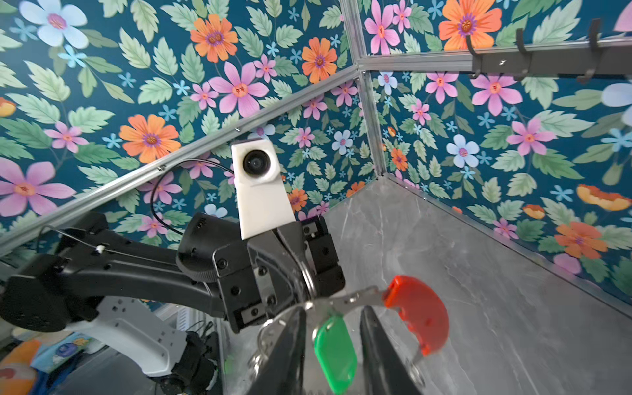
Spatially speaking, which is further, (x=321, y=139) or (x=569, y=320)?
(x=321, y=139)

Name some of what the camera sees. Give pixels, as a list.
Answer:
- green key tag (335,355)

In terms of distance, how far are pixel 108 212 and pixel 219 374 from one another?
0.479m

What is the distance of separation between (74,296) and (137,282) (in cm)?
7.5

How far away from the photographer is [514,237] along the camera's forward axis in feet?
1.821

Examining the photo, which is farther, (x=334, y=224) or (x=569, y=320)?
(x=334, y=224)

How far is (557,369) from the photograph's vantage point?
1.194ft

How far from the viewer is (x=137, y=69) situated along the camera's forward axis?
1.661 feet

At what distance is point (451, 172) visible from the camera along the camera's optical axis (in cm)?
63.9

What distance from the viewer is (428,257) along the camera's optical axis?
58.1cm

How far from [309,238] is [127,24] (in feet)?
2.032

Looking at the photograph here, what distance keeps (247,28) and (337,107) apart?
33.6 centimetres

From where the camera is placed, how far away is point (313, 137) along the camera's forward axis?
77.7cm

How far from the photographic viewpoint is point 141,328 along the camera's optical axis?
36.9 centimetres

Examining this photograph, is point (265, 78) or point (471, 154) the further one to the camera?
point (265, 78)

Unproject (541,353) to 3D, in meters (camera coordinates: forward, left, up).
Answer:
(0.385, -0.364, -0.266)

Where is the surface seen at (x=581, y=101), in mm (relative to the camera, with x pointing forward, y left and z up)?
(343, -388, 131)

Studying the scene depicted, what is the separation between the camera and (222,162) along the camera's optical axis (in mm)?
669
